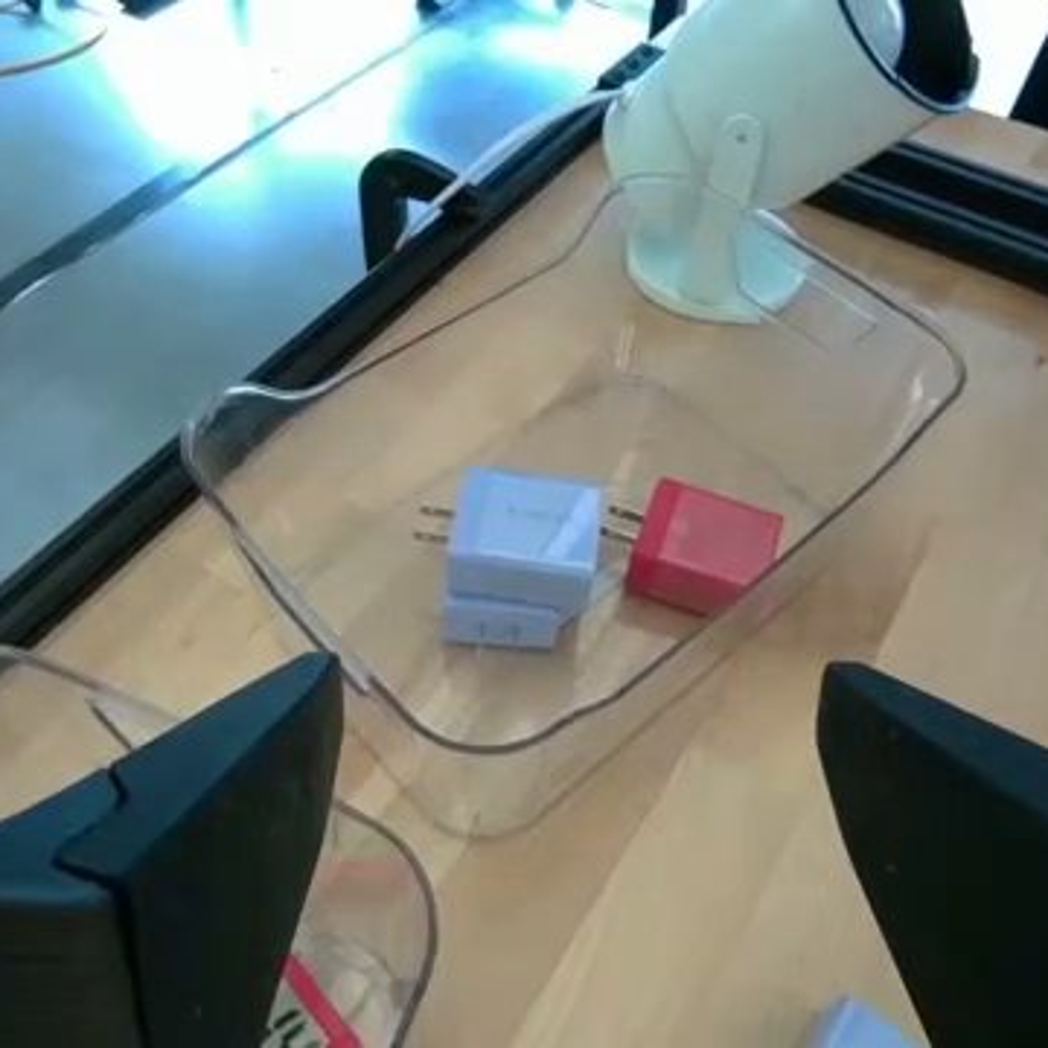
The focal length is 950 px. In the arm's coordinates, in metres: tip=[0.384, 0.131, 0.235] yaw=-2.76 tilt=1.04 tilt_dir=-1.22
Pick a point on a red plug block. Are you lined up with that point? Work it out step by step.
Red plug block: at (705, 545)
Going straight down, the gripper lands: below the picture
Offset right in the picture ≈ 0.088 m
Offset up in the picture ≈ 0.189 m
Picture right, in the arm's axes = (cos(yaw), sin(yaw)) = (cos(-2.76), sin(-2.76)) = (-0.928, -0.372)
Picture up, in the arm's axes = (-sin(yaw), cos(yaw)) = (0.372, -0.928)
Move = offset right · picture right + offset up · picture up = 0.088 · (-0.928, -0.372) + 0.189 · (0.372, -0.928) = (-0.011, -0.208) m
New position = tip + move = (0.384, 0.131) + (-0.011, -0.208) = (0.373, -0.077) m
Distance to move = √((-0.011)² + (-0.208)²) = 0.208 m
Lined up (within 0.02 m)? 0.208 ≥ 0.02, so no
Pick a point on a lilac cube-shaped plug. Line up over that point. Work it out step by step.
Lilac cube-shaped plug: at (525, 554)
Going straight down, the gripper lands: below the picture
Offset right in the picture ≈ 0.012 m
Offset up in the picture ≈ 0.166 m
Picture right, in the arm's axes = (cos(yaw), sin(yaw)) = (cos(-2.76), sin(-2.76)) = (-0.928, -0.372)
Picture up, in the arm's axes = (-sin(yaw), cos(yaw)) = (0.372, -0.928)
Move = offset right · picture right + offset up · picture up = 0.012 · (-0.928, -0.372) + 0.166 · (0.372, -0.928) = (0.051, -0.159) m
New position = tip + move = (0.384, 0.131) + (0.051, -0.159) = (0.435, -0.028) m
Distance to move = √(0.051² + (-0.159)²) = 0.167 m
Lined up before the move (within 0.02 m)? 0.167 ≥ 0.02, so no
